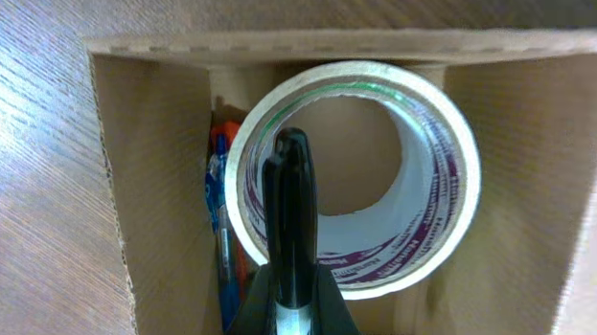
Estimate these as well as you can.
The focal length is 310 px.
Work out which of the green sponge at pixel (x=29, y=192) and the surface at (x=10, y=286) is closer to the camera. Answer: not visible
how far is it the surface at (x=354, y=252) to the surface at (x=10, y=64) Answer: 21.9 cm
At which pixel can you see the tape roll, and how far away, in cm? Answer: (x=427, y=219), 13.9 cm
